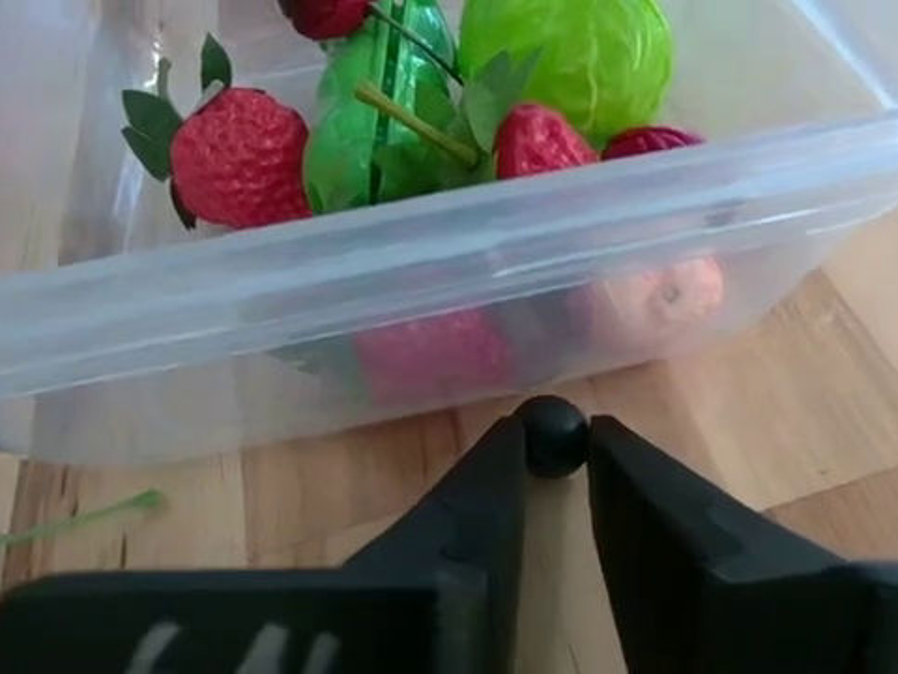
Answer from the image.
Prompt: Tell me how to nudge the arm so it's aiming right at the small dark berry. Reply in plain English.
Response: 0.2 centimeters left and 0.2 centimeters up to line up with the small dark berry.

